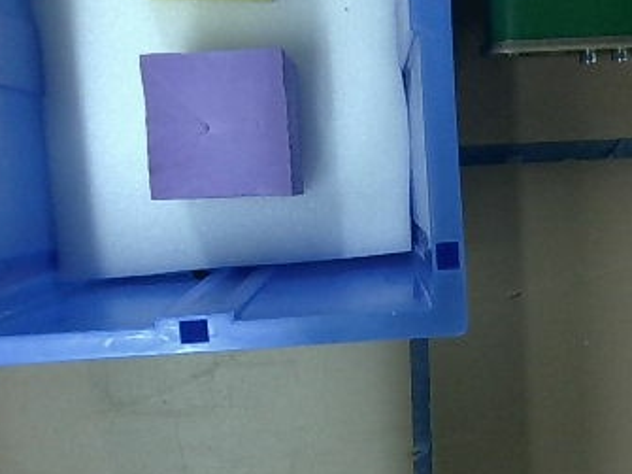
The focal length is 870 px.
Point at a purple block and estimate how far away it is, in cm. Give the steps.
Location: (221, 114)
Endpoints: (147, 128), (296, 121)
Span in pixels = √((296 - 147)² + (128 - 121)²) = 149 px
True span ≈ 6.4 cm
Depth = focal length · true span / span in pixels = 870 · 6.4 / 149 = 37.4 cm
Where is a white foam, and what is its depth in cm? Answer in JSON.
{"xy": [331, 14], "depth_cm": 42.1}
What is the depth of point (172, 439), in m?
0.499
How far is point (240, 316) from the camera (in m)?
0.358
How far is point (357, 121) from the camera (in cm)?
43.1
